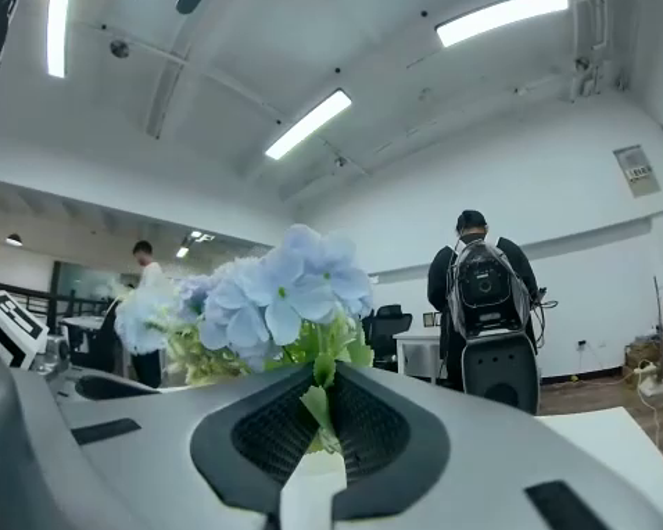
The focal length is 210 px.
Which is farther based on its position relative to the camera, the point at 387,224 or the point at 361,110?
the point at 387,224

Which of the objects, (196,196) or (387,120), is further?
(196,196)

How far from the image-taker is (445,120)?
1993 mm

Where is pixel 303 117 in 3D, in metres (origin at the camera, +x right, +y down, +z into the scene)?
(-0.278, -1.458, 1.787)

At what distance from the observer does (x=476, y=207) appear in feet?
6.68

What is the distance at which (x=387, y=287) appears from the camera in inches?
109.32

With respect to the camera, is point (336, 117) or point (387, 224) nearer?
point (336, 117)

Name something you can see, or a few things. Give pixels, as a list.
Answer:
- flowers [286, 292]

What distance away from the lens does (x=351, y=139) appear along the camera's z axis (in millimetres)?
2614

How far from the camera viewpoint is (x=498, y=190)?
6.122ft

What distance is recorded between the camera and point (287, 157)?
2991 mm

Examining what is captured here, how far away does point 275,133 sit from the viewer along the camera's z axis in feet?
8.52

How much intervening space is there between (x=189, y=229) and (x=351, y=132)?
2.65m

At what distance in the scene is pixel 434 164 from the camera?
2.39 m

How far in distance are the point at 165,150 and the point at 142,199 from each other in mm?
832

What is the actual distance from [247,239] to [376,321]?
2.29m

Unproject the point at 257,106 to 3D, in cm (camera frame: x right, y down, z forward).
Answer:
(-91.6, -196.3, 211.6)

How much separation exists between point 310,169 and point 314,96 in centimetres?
130.8
